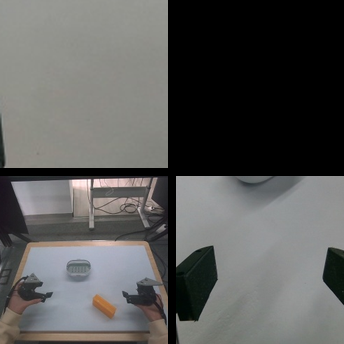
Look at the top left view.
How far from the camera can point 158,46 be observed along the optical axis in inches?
8.02

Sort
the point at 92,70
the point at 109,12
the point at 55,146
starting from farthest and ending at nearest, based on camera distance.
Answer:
1. the point at 109,12
2. the point at 92,70
3. the point at 55,146

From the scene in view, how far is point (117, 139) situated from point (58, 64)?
2.48 inches

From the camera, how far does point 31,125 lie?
0.179 m

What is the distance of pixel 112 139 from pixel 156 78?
4.7 cm

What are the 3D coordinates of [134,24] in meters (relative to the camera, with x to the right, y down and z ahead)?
(0.035, -0.040, 0.217)

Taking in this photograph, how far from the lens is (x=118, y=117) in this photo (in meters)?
0.177

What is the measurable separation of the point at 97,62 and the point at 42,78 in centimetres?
3.6

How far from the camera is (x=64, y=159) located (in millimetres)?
165

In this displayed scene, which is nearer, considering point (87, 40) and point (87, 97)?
point (87, 97)

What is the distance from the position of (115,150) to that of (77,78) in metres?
0.052

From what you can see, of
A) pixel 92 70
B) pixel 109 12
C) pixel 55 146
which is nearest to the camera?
pixel 55 146

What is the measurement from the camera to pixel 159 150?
0.163 metres

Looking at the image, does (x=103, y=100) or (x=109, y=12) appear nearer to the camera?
(x=103, y=100)

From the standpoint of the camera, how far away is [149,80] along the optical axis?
18.9 cm

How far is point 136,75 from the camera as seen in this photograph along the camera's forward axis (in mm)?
192

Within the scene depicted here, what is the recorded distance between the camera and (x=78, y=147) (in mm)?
169

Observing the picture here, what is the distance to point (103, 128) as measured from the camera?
0.174m

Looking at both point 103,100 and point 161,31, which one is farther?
point 161,31

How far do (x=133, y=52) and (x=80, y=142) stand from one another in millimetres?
69

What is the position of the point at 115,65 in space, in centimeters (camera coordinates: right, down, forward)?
(2.0, -1.1, 19.8)

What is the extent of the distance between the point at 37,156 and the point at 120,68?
0.072m

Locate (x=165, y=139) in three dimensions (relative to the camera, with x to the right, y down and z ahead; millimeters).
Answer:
(44, 29, 166)
